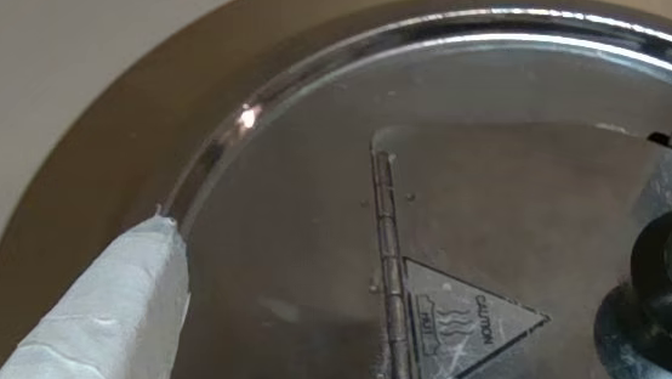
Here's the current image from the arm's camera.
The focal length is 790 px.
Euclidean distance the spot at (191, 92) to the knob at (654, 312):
5.9 in.
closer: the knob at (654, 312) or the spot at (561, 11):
The knob at (654, 312).
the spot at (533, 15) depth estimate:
11.0 in.
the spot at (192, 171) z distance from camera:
9.1 in.
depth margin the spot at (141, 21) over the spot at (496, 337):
3.1 in.
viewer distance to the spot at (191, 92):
9.9 in.
